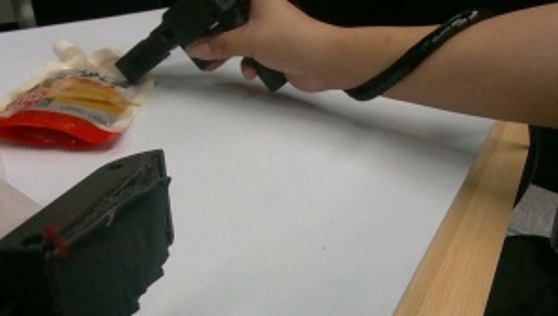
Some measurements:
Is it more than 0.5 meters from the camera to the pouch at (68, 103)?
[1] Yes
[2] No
[2]
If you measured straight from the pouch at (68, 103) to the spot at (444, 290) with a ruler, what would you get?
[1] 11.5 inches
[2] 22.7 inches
[1]
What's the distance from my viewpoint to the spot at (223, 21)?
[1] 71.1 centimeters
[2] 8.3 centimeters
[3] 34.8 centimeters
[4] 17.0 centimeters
[3]
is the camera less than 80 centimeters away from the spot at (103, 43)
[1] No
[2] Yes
[2]
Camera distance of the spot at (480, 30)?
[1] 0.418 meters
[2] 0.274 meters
[2]
